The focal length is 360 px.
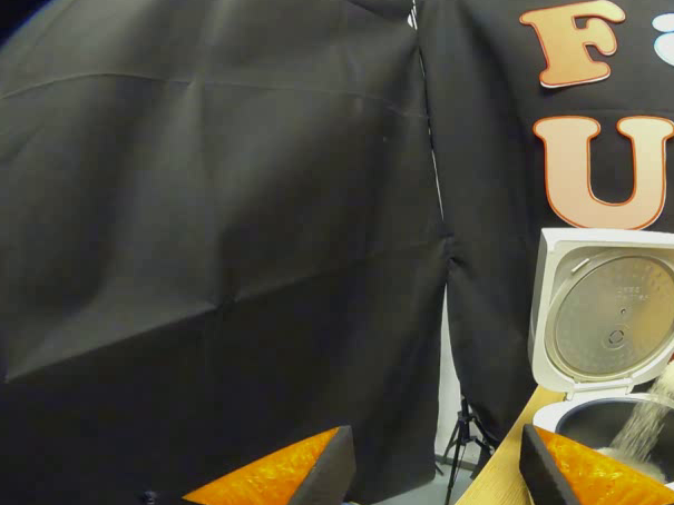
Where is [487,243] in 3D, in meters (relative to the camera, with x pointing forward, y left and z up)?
(0.880, -0.393, 0.034)

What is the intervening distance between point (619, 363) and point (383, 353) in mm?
529

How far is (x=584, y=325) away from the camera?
13.58 inches

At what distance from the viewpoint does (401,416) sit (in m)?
0.88

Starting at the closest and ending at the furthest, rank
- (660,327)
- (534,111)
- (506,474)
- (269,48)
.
(660,327) → (506,474) → (269,48) → (534,111)

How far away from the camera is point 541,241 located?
1.125 ft

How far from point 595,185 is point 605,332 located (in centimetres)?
47.4

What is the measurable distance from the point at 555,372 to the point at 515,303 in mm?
525

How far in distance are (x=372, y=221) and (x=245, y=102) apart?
389 millimetres

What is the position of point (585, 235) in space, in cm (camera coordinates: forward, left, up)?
(31.0, -25.8, 2.8)

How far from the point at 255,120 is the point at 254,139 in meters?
0.04

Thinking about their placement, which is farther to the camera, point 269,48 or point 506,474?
point 269,48

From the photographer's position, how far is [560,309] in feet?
1.14

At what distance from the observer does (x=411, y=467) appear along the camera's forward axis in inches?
39.70

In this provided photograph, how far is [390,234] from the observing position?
2.633ft

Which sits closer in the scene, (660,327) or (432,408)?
(660,327)

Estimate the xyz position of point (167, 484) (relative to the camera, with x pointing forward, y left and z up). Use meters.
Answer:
(0.438, 0.333, -0.416)

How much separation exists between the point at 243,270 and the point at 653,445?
0.70m

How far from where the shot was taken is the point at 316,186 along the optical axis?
2.147 feet

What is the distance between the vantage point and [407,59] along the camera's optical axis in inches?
33.84

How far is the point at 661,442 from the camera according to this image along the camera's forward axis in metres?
0.26

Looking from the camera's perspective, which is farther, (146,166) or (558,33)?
(558,33)

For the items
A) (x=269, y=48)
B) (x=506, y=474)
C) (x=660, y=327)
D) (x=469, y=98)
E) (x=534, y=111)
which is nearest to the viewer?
(x=660, y=327)
